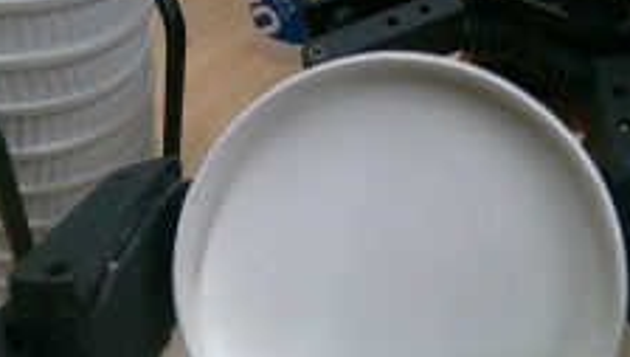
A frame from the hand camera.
What's the z-distance of point (178, 271) from the camera? Give it in mm. -> around 82 millimeters
Work out how far point (358, 141) is from the camera's viewpoint. Give it in mm. -> around 82 millimeters
How far is point (178, 271) from point (409, 85)? Give it in mm. -> around 39 millimeters
Say the depth of point (111, 217). Give it in mm. -> around 80 millimeters
I want to know how far point (400, 186) is from the camera. Give it in mm. -> around 82 millimeters
Quick one: depth of point (409, 85)? Give it in mm. -> around 80 millimeters
I want to know how far point (111, 217) is from point (426, 136). Give it in mm. -> around 43 millimeters
Not the pixel distance, the real one: how far is point (597, 243) from point (400, 186)? Give it in mm. -> around 26 millimeters
